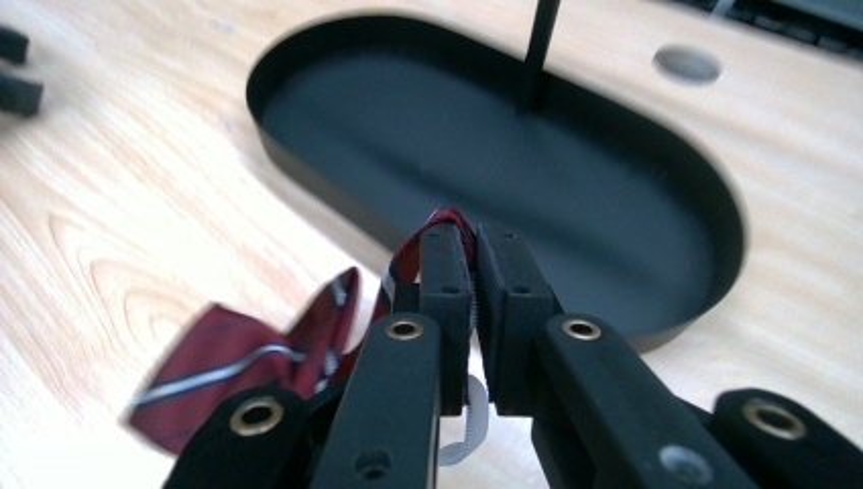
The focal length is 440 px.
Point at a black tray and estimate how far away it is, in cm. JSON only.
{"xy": [397, 127], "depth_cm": 28.5}
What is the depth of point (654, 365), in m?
0.20
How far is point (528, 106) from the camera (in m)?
0.29
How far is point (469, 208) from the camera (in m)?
0.25
